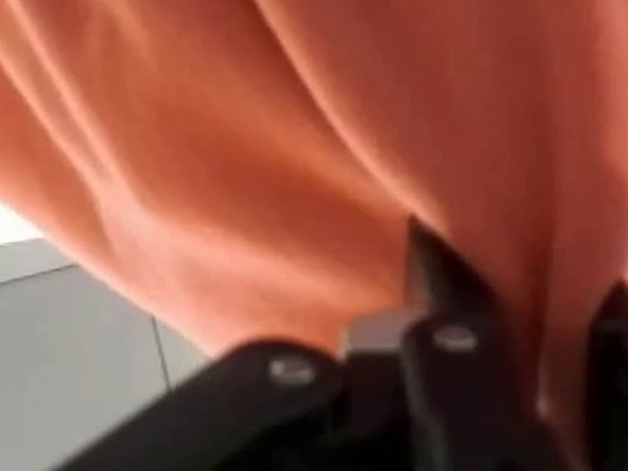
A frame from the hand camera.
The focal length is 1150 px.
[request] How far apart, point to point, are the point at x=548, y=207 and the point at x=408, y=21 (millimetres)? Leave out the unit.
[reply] 31
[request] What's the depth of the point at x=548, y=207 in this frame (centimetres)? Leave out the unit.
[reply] 15.3
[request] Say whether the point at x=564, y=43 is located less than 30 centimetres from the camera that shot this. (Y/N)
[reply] Y.
